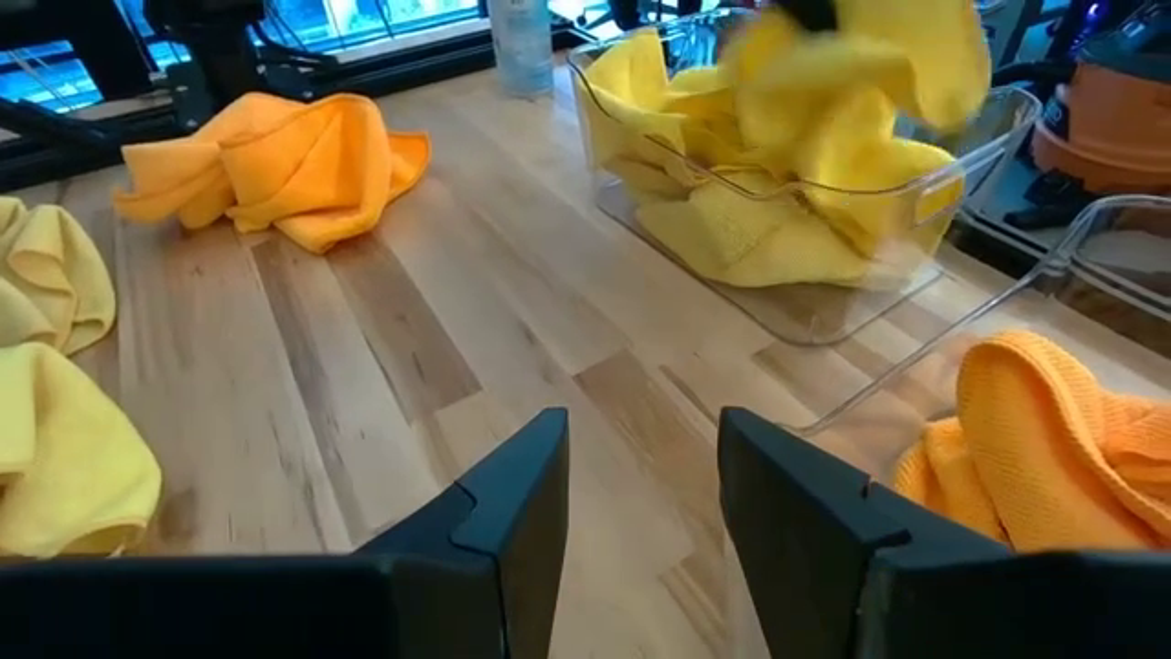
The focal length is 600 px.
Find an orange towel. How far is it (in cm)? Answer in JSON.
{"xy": [290, 165], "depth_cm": 43.8}
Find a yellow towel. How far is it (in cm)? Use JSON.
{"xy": [55, 277], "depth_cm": 37.8}
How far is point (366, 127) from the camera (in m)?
0.455
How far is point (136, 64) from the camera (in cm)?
89.5
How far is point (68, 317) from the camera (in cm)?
37.3
